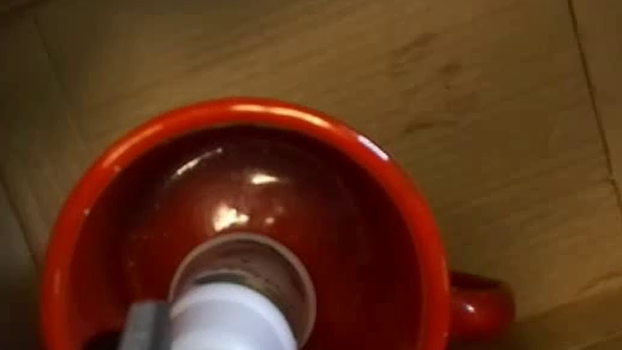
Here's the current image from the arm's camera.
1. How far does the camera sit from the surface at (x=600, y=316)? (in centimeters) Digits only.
27.9
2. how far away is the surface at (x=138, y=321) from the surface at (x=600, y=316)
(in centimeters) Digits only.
18.1
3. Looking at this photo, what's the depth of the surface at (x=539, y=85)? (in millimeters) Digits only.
288
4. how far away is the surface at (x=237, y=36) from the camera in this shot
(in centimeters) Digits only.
28.1
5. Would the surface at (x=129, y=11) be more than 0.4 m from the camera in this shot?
No.
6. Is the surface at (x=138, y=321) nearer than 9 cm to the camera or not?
No.
